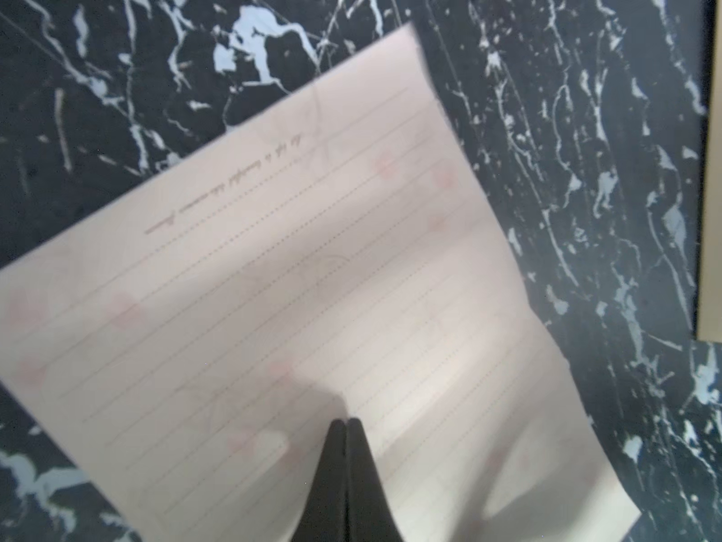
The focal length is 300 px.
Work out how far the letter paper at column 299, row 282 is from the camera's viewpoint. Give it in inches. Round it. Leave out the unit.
4
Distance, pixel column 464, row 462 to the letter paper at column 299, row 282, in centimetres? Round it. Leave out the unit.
9
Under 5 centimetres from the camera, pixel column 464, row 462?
No.
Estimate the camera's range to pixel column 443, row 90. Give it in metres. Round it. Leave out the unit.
0.11
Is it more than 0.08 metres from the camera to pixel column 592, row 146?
Yes.
